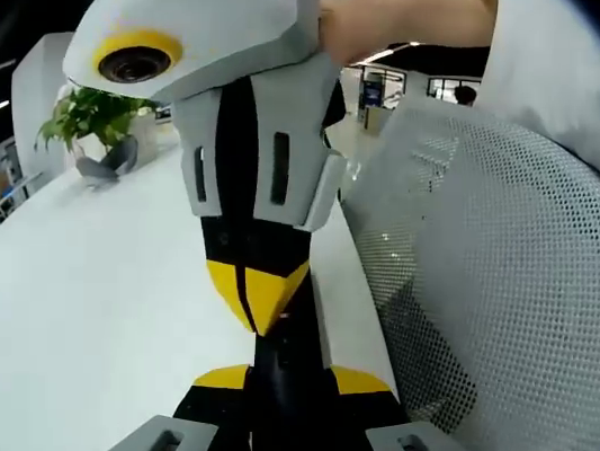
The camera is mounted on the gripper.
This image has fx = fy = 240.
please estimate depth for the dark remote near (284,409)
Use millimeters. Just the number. 83
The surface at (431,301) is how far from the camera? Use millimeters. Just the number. 171
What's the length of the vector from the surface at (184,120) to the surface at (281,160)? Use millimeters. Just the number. 56
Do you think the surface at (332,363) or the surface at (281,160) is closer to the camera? surface at (281,160)
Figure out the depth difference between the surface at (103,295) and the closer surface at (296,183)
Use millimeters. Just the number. 70
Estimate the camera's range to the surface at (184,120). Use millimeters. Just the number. 96
